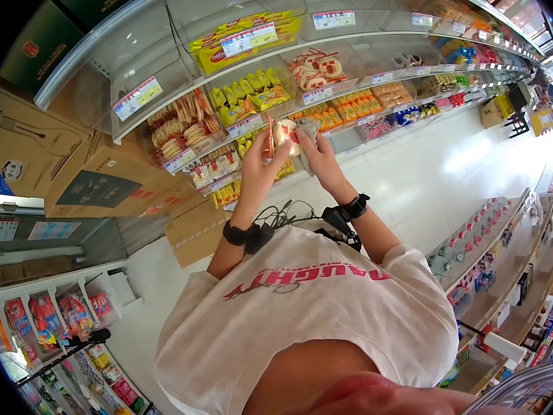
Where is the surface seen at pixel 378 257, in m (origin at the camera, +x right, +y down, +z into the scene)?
(0.229, 0.112, 0.428)

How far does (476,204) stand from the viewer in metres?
1.476

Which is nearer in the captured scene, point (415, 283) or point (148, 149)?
point (415, 283)

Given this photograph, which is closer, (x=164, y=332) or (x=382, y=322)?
(x=382, y=322)

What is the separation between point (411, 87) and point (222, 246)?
121.4cm

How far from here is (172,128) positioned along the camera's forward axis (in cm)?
61.0

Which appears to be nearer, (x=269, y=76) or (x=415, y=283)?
(x=415, y=283)

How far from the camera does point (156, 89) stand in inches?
12.18

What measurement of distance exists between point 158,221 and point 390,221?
2.096m

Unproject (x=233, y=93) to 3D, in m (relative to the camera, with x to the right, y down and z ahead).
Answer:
(-0.147, -0.381, 0.629)

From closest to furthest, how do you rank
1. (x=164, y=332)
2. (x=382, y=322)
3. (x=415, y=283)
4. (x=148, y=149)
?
(x=382, y=322)
(x=164, y=332)
(x=415, y=283)
(x=148, y=149)

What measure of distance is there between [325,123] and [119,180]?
863 millimetres

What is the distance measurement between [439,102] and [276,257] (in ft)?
5.590

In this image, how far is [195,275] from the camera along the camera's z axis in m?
0.409

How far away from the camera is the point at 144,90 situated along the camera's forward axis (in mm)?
298

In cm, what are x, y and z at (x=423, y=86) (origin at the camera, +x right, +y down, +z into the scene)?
(94.6, -80.7, 97.4)

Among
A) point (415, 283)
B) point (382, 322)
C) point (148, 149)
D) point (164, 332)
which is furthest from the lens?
point (148, 149)

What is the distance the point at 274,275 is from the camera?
0.331 meters

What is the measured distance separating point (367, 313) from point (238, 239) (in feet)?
0.902

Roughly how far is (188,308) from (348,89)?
2.606 ft

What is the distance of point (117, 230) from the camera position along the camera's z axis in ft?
5.546

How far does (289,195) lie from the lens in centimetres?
159.9

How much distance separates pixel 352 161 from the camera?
1639mm
